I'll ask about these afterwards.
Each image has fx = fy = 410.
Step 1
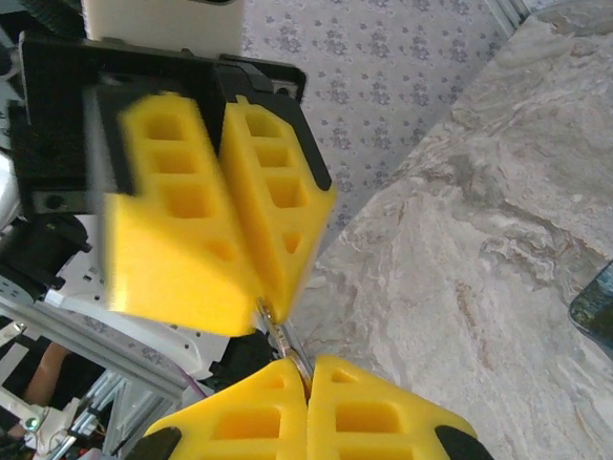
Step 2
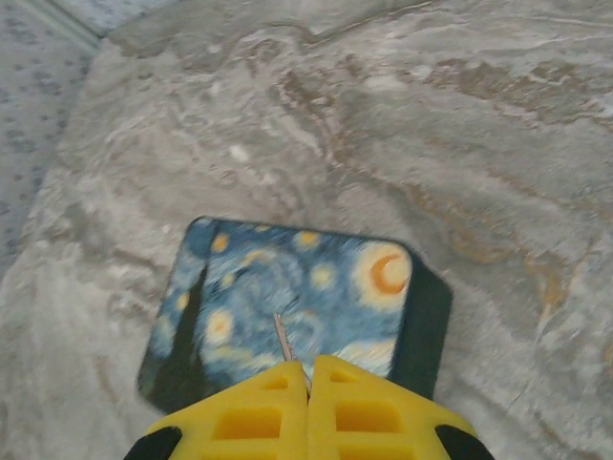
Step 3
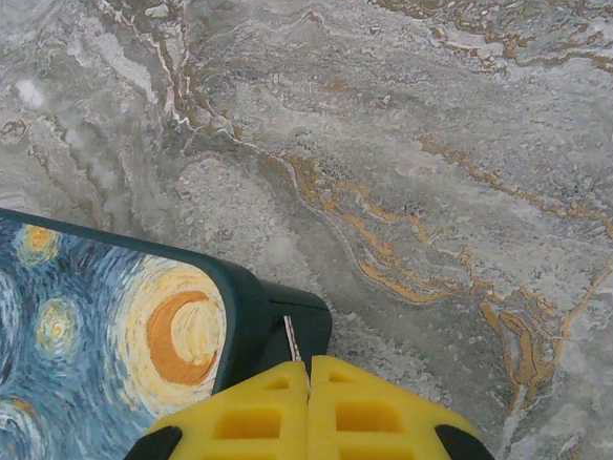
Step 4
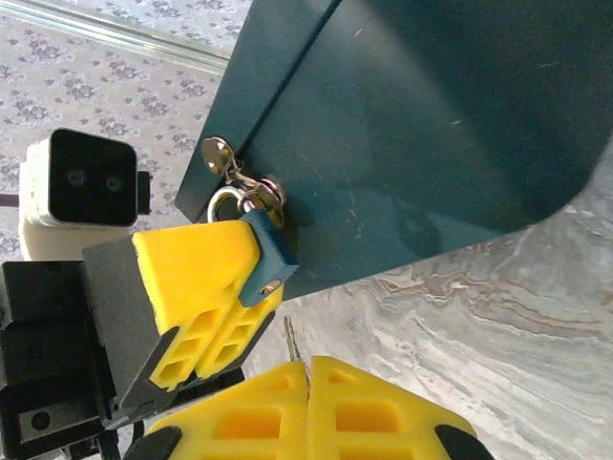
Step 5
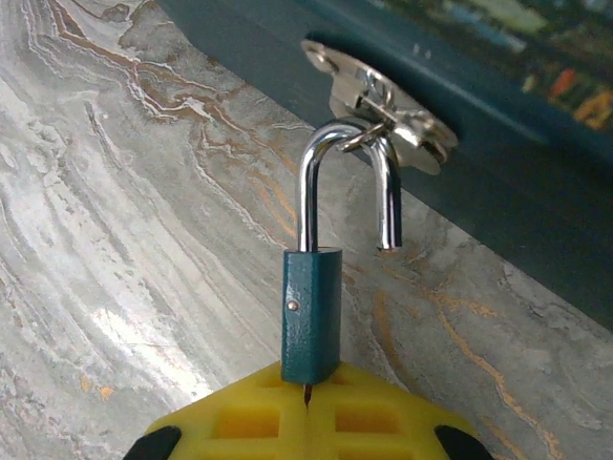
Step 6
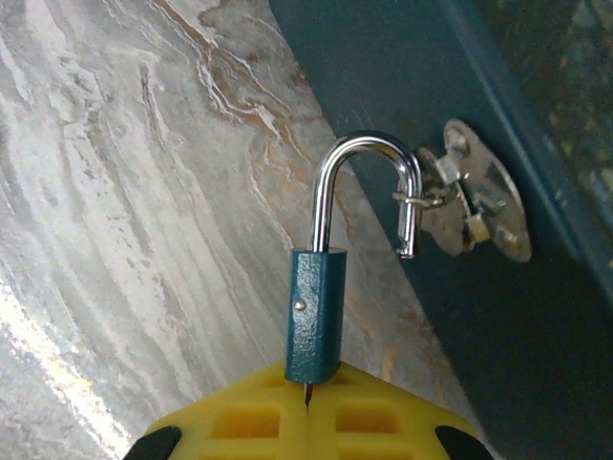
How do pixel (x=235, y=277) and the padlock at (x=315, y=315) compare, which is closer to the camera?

The padlock at (x=315, y=315)

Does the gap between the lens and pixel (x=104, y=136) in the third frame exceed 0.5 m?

No

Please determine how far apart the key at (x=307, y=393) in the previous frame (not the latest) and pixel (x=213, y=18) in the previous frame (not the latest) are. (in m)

0.079 m

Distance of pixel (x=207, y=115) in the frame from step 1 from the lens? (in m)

0.130 m

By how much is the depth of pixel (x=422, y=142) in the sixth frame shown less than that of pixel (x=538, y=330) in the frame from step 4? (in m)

0.083 m

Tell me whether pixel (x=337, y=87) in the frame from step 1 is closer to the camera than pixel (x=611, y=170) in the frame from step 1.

No

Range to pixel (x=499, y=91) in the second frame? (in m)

0.281 m

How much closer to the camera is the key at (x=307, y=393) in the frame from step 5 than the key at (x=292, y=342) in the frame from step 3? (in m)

0.026 m

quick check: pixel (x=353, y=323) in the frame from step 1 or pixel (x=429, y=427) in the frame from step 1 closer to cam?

Pixel (x=429, y=427) in the frame from step 1

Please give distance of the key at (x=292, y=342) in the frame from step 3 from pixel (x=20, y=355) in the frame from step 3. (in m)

0.068 m

